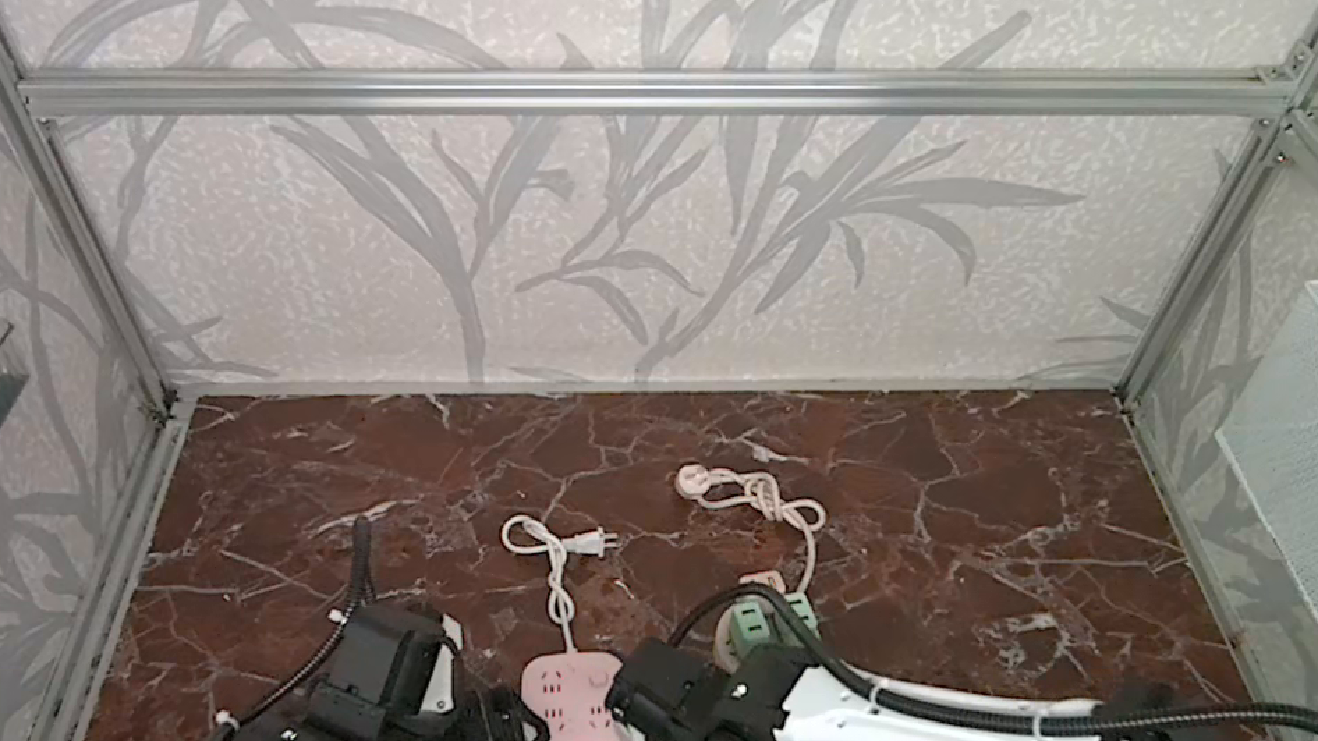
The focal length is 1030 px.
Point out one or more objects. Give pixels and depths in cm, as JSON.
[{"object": "beige power strip cable", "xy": [709, 485], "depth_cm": 112.6}]
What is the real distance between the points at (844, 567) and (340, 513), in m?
0.55
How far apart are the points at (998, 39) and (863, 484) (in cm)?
47.0
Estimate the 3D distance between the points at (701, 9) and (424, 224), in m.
0.36
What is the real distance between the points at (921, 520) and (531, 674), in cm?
46.5
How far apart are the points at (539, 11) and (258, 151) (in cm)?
32.2
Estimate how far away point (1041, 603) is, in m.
1.05
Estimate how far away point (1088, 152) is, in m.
1.05
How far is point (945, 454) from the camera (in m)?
1.18
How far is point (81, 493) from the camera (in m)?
1.13
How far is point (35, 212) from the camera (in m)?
1.03
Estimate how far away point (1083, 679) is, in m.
1.00
